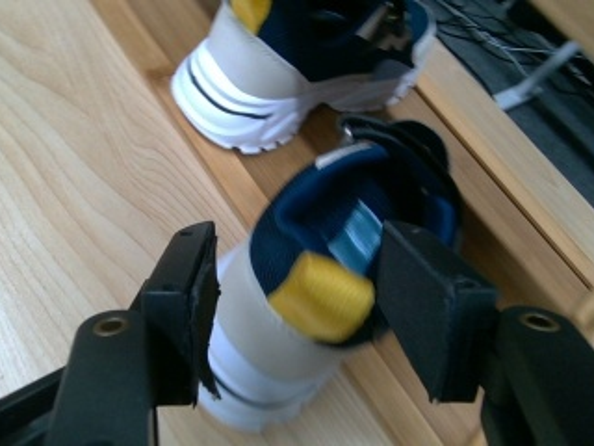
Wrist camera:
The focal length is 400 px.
Estimate depth: the spot at pixel (x=130, y=171). A rough figure will do.
9 inches
Is it the case that the spot at pixel (x=457, y=270) is closer to the camera than the spot at pixel (x=516, y=177)? Yes or no?
yes
Is the gap between the camera and the spot at pixel (x=277, y=123) smaller than 16 inches? Yes or no?
yes
what is distance between the spot at pixel (x=294, y=26) and the spot at pixel (x=457, y=270)
A rough figure will do.
7 inches
From the camera, how far is the spot at pixel (x=294, y=26)? A rough figure will do.
8 inches
